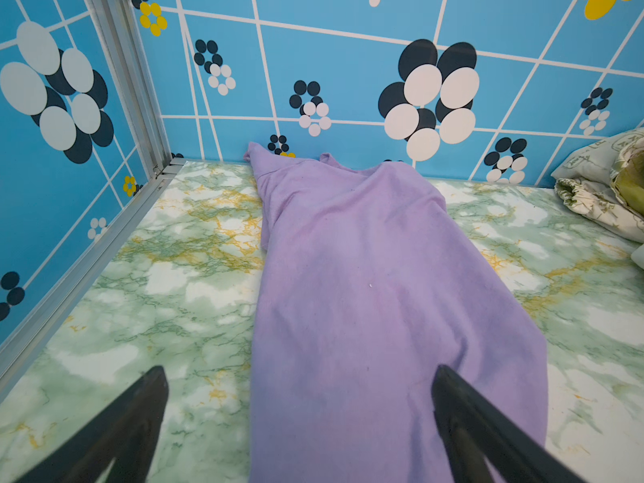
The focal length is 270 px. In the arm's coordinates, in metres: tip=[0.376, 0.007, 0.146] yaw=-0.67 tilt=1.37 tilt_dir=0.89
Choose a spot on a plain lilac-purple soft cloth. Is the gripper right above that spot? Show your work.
Plain lilac-purple soft cloth: at (384, 299)
Going straight down, the gripper lands at: (287, 475)
Gap right in the image ≈ 0.090 m
Gap up in the image ≈ 0.118 m
Image right, in the arm's axes = (cos(yaw), sin(yaw)) = (cos(-0.67), sin(-0.67)) = (0.784, -0.621)
Image up, in the arm's axes = (-sin(yaw), cos(yaw)) = (0.621, 0.784)
Move = gap right × image right + gap up × image up = 0.090 × (0.784, -0.621) + 0.118 × (0.621, 0.784) = (0.144, 0.037) m
Goal = tip + move = (0.376, 0.007) + (0.144, 0.037) = (0.520, 0.044) m
Length of the move = √(0.144² + 0.037²) = 0.149 m
Lined up (within 0.02 m)? 0.149 ≥ 0.02, so no
